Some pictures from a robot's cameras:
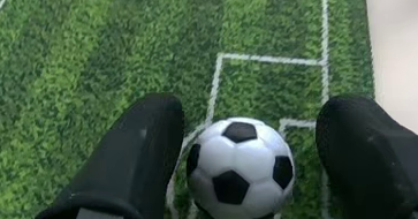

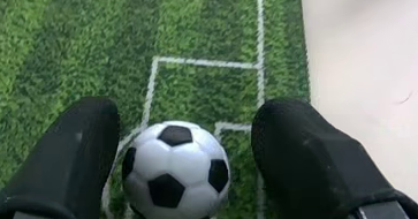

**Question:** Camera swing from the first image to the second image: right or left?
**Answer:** Right.

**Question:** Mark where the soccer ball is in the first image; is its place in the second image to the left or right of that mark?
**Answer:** Left.

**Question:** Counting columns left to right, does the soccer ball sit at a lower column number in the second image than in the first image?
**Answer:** Yes.

